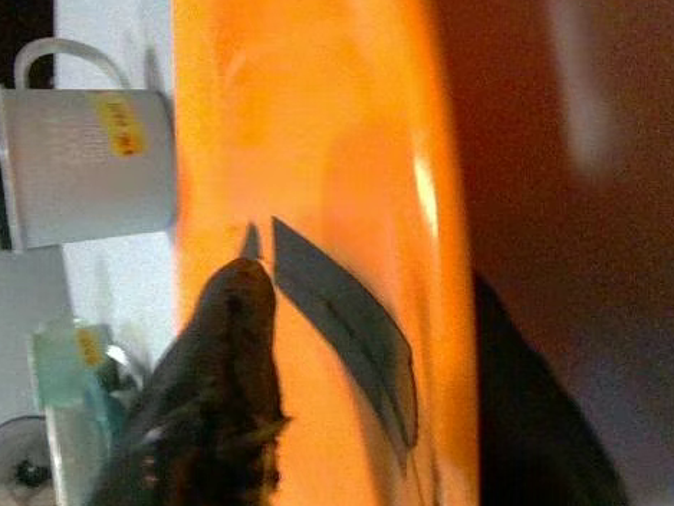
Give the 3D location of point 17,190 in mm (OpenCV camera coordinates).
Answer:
(-143, -28, 249)

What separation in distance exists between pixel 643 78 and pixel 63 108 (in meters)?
0.257

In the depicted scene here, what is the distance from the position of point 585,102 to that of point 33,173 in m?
0.239

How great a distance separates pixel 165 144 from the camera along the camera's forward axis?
0.284 metres

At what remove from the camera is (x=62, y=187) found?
0.258m

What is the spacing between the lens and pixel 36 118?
25.7 centimetres

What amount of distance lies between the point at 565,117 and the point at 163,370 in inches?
2.73

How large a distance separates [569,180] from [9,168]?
0.795 feet

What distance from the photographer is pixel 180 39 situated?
218 mm

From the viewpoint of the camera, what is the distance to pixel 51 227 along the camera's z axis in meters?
0.260

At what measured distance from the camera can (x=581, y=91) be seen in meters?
0.089

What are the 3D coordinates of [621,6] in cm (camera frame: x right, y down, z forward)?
(4.0, -3.5, 8.4)

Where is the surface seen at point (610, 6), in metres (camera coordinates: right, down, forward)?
(0.039, -0.035, 0.085)

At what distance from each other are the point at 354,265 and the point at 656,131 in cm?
5.3

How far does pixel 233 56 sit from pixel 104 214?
13.2 centimetres

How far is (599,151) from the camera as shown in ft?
0.291

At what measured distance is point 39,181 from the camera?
0.253 metres

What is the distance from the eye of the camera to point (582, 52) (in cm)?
8.8
